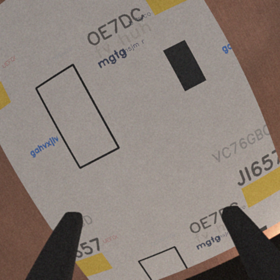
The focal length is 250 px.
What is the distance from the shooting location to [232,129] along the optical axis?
19.3 centimetres

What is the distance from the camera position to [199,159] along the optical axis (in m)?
0.199

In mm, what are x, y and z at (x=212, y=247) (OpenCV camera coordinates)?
(68, 99, 214)

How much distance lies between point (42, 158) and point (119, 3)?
14.1 cm

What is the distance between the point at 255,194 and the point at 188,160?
0.232 feet

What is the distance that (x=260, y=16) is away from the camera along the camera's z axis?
0.576 ft

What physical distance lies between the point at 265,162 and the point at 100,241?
0.161m

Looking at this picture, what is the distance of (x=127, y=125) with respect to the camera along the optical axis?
195 mm

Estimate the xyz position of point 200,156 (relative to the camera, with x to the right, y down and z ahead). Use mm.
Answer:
(49, 13, 198)

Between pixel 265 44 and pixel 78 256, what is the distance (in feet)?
0.823

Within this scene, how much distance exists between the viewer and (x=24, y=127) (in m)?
0.197

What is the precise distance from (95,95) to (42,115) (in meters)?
0.048

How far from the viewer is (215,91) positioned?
188 mm

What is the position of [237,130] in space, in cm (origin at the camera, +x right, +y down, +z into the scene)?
(7.9, -0.7, 19.3)

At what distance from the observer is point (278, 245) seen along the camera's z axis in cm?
59.1

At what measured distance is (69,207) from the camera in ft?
0.688

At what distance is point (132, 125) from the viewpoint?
195 millimetres
